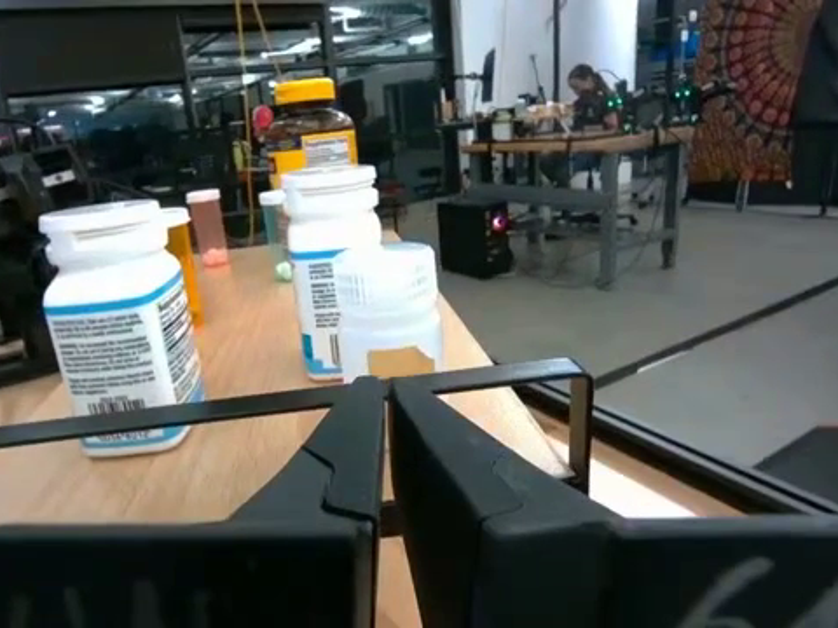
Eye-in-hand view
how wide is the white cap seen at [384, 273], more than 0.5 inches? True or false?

True

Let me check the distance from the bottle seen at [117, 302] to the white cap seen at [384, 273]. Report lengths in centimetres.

Roughly 9.7 centimetres.

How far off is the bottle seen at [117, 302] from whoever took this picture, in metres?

It's about 0.206 metres away.

